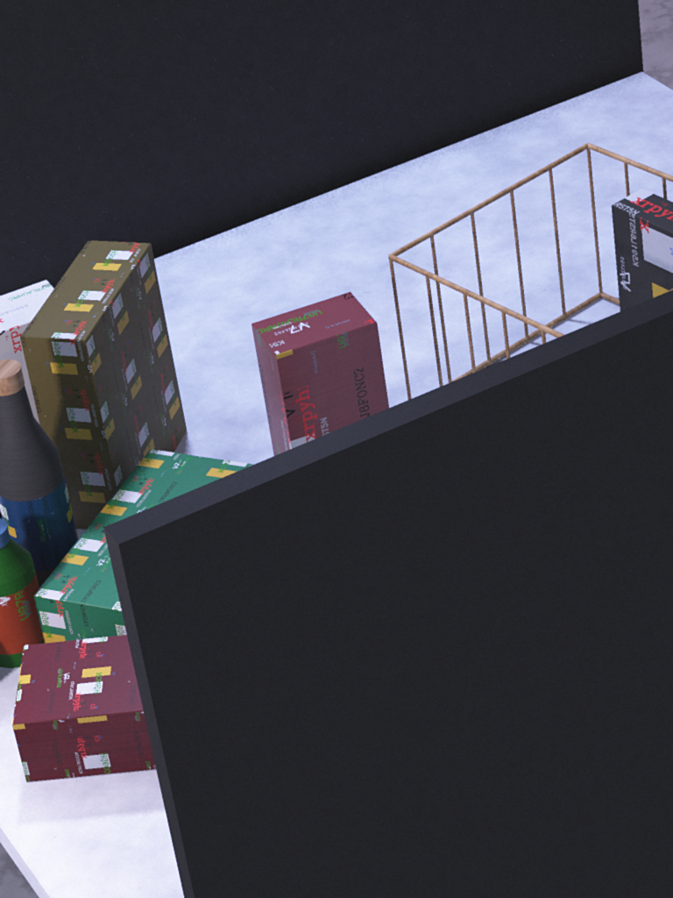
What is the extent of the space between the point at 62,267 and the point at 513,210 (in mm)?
533

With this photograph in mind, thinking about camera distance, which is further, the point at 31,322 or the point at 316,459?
the point at 31,322

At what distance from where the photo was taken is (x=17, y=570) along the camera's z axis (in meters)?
2.333

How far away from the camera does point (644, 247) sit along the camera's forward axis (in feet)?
8.373

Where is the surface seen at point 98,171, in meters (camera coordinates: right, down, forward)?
(-0.245, -0.286, 2.864)

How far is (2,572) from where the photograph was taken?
7.636 feet

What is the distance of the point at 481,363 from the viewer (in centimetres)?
266.7

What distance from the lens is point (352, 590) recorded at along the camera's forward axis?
162.9cm

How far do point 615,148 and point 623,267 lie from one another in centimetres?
43.3

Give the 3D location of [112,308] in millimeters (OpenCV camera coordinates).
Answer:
(-198, -124, 2456)

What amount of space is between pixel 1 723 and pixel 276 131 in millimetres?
874

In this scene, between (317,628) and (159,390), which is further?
(159,390)

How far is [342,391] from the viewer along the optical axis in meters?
2.463

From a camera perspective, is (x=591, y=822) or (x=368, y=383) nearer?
(x=591, y=822)

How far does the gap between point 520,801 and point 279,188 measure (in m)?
1.318

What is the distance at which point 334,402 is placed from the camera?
2465mm

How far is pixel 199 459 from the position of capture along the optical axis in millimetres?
2491
